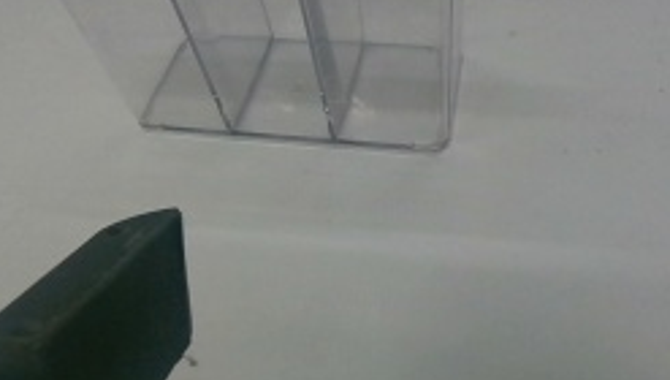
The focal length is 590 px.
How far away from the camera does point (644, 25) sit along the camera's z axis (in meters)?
0.242

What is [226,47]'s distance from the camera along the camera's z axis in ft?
0.647

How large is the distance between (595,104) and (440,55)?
0.259 ft

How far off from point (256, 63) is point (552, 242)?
0.114 meters

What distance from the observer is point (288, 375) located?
0.174m

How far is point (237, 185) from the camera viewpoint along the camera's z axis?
8.74 inches

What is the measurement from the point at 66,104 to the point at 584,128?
21.6cm

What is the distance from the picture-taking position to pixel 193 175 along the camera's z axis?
0.228 m

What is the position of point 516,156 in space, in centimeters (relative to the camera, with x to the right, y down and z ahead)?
(6.7, -1.2, 21.1)

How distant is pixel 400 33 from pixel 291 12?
33mm

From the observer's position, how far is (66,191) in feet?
0.766

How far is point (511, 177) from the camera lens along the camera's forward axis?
205mm

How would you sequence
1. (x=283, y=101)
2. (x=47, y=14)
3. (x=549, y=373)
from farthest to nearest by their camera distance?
1. (x=47, y=14)
2. (x=283, y=101)
3. (x=549, y=373)

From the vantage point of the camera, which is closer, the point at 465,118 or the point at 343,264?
the point at 343,264

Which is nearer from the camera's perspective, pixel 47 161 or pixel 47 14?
pixel 47 161

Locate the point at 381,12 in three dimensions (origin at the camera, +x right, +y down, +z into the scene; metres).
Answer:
(0.014, -0.051, 0.171)

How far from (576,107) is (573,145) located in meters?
0.019

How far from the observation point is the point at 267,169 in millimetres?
225

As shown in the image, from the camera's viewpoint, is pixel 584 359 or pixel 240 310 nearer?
pixel 584 359

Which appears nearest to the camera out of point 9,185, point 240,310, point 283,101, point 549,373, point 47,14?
point 549,373

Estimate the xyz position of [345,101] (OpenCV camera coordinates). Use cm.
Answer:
(0.4, -3.0, 20.5)

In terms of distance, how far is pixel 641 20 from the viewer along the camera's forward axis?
9.63 inches

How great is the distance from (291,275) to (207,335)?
3.2cm
